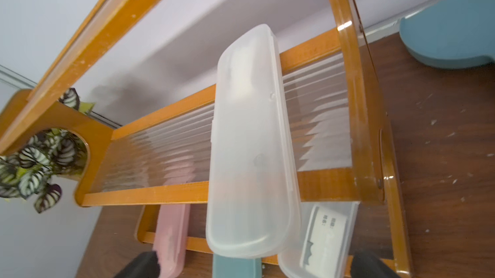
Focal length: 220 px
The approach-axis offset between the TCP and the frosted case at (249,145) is 8.8 cm.
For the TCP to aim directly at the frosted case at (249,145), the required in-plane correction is 0.4 cm right and 0.7 cm up.
